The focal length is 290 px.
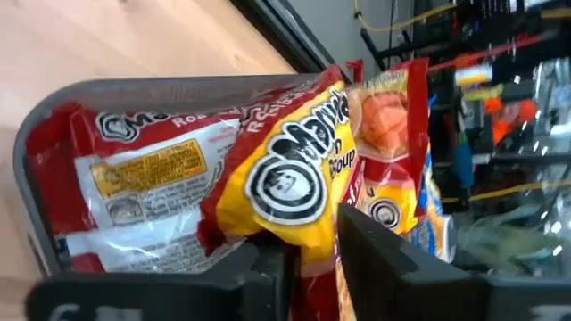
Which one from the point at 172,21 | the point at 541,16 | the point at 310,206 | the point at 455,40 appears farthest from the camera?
the point at 455,40

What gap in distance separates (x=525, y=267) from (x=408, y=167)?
0.507 metres

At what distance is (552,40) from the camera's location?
1813 mm

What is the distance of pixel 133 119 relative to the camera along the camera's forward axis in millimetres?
98

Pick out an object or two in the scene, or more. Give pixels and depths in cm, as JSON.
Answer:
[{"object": "red-and-yellow Maruchan packet", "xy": [285, 178], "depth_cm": 8.3}, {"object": "grey bin", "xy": [23, 147], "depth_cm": 8.6}]

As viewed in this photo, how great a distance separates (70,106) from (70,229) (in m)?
0.039

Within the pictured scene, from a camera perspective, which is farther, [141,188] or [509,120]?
[509,120]

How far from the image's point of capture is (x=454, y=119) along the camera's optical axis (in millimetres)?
2070

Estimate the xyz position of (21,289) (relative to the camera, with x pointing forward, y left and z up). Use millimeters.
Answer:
(127, 118, -56)

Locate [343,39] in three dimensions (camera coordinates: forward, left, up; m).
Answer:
(2.434, -0.465, 1.051)

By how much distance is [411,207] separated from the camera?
18.9 cm

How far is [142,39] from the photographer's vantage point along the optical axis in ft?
0.588

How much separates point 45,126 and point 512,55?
2.596 meters

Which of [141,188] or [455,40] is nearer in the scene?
[141,188]

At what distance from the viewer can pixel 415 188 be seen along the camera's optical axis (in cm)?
18.9

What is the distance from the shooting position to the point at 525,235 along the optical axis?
488mm

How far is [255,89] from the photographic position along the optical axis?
0.146 m

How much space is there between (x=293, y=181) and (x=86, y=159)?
6.6 cm
